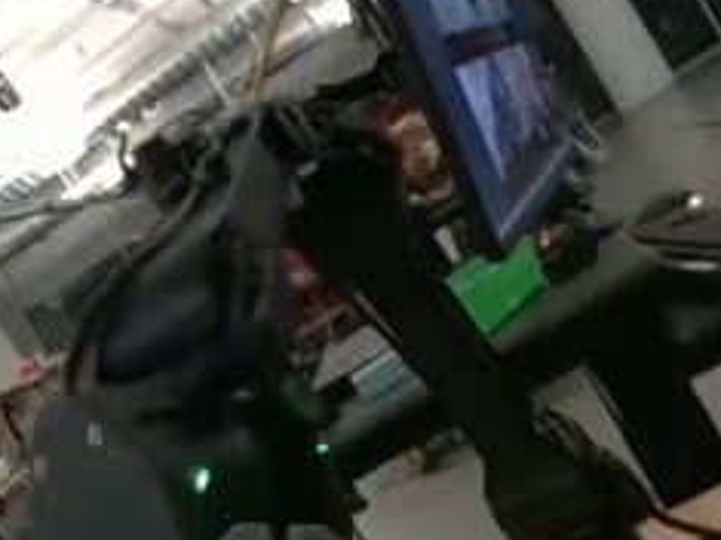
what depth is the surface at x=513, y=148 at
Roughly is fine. 1.19m
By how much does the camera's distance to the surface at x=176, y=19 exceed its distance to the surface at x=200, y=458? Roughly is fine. 4.12m
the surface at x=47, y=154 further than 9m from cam No
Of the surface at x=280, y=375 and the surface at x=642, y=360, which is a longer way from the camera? The surface at x=642, y=360
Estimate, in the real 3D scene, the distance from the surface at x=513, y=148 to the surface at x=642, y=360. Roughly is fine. 0.28m
